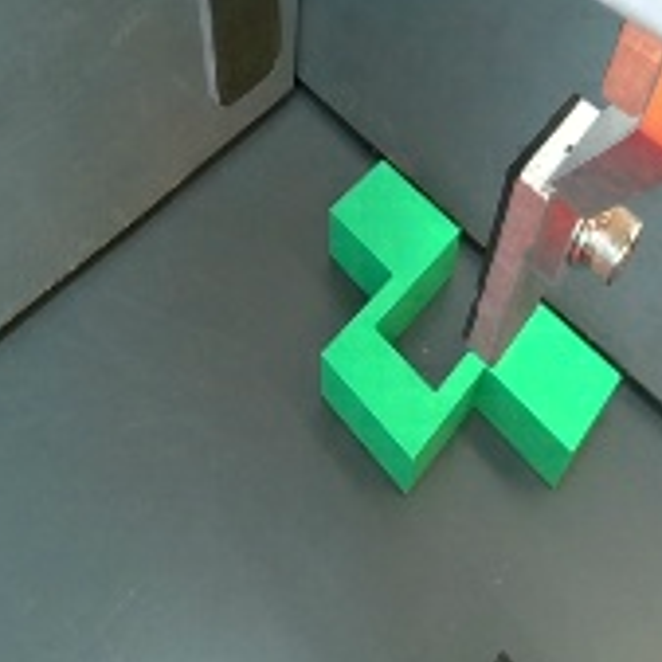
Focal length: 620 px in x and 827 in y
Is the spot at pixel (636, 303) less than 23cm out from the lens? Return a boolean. False
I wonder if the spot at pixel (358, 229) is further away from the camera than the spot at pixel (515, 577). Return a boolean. True
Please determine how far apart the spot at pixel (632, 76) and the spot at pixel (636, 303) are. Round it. 26cm.
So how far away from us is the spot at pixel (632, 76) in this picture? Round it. 9cm.
